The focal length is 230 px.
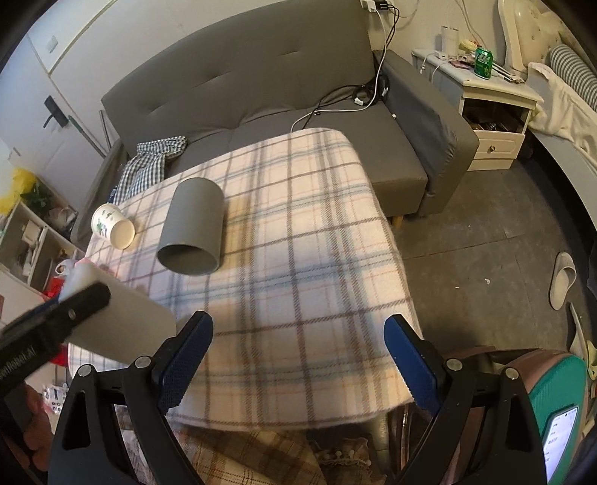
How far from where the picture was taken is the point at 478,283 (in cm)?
59.6

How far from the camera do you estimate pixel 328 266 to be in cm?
22.4

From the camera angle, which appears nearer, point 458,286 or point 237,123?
point 458,286

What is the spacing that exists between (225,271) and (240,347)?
8.7 centimetres

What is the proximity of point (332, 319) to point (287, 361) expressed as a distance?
54mm

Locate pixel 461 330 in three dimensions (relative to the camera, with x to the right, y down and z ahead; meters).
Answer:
(0.501, 0.264, 0.546)

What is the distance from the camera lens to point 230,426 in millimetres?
160

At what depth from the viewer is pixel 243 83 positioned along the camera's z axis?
693 mm

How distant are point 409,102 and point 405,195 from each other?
0.28 meters

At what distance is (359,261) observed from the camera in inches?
8.59

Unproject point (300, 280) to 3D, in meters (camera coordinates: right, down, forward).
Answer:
(0.001, 0.037, 0.223)

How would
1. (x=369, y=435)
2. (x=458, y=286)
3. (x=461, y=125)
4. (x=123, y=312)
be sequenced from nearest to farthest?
(x=123, y=312) < (x=461, y=125) < (x=369, y=435) < (x=458, y=286)

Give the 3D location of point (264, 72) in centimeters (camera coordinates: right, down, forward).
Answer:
(-12.3, -61.0, 66.5)

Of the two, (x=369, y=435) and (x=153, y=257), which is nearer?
(x=153, y=257)

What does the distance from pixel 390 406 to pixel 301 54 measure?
92.1 cm

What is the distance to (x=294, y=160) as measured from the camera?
0.32 meters

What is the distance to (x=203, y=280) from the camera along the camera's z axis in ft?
0.82

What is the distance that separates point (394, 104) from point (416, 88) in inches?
5.76

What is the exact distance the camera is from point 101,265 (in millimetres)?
327

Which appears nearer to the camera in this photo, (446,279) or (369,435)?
(369,435)

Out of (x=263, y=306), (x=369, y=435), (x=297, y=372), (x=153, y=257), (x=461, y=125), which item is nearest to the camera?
(x=297, y=372)

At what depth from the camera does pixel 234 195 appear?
0.31 meters

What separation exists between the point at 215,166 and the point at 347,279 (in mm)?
288
